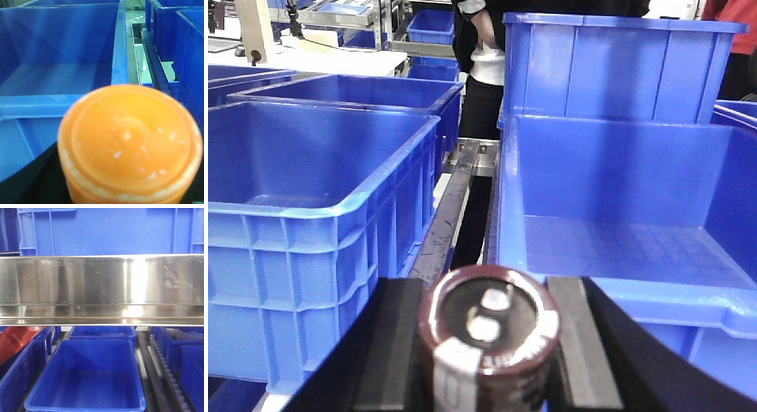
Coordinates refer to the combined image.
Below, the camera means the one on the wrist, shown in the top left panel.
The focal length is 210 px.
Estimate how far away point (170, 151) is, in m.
0.07
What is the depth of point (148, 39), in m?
0.83
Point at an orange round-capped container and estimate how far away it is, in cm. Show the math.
Position in the image: (129, 140)
Opposite edges: (57, 144), (202, 144)
Apparent size = 202 - 57 = 145 px
Physical size ≈ 5.2 cm
Distance from the camera = focal length * physical size / apparent size = 210 * 5.2 / 145 = 7.5 cm
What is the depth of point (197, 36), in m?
0.40
